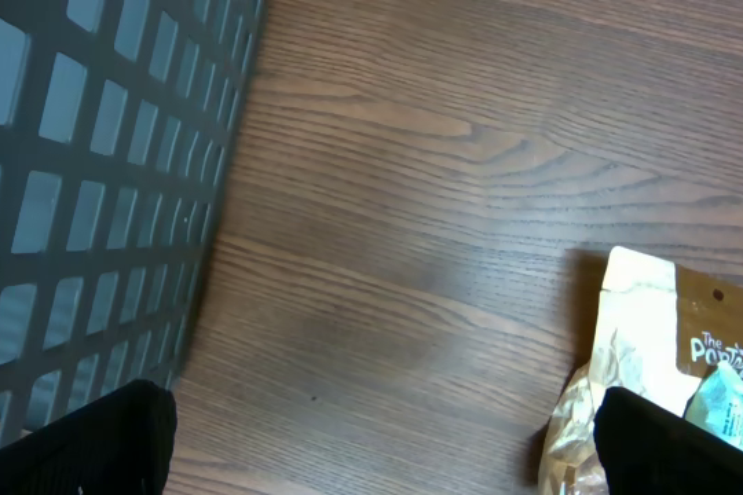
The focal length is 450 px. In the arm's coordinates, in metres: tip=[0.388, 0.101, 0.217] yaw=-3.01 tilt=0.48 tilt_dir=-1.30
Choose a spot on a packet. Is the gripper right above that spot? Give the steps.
Packet: at (683, 322)
Going straight down, the gripper lands at: (399, 301)
Offset right in the picture ≈ 0.165 m
Offset up in the picture ≈ -0.005 m
Picture right, in the arm's axes = (cos(yaw), sin(yaw)) = (cos(-3.01), sin(-3.01)) = (-0.991, -0.131)
Picture up, in the arm's axes = (-sin(yaw), cos(yaw)) = (0.131, -0.991)
Move = offset right × picture right + offset up × picture up = 0.165 × (-0.991, -0.131) + (-0.005) × (0.131, -0.991) = (-0.164, -0.017) m
Target = tip + move = (0.388, 0.101) + (-0.164, -0.017) = (0.224, 0.084) m
Length of the move = √((-0.164)² + (-0.017)²) = 0.165 m
Lined up (within 0.02 m)? 0.165 ≥ 0.02, so no
